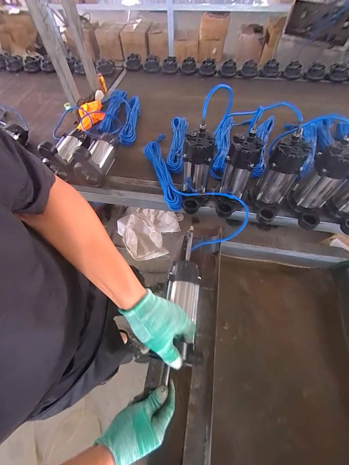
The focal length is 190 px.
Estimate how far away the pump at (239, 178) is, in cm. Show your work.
Edges: (252, 127), (224, 218)
Actual span ~ 30.9 cm
Span in the image = sqrt((252 - 224)**2 + (218 - 127)**2) = 95 px
Depth = focal length * actual span / span in the image = 190 * 30.9 / 95 = 61.8 cm
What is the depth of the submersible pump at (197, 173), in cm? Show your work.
Edges: (200, 125), (196, 212)
Actual span ~ 28.6 cm
Span in the image = sqrt((200 - 196)**2 + (212 - 125)**2) = 87 px
Depth = focal length * actual span / span in the image = 190 * 28.6 / 87 = 62.5 cm
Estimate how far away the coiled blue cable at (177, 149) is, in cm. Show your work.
Edges: (181, 117), (173, 173)
Actual span ~ 26.2 cm
Span in the image = sqrt((181 - 173)**2 + (173 - 117)**2) = 57 px
Depth = focal length * actual span / span in the image = 190 * 26.2 / 57 = 87.3 cm
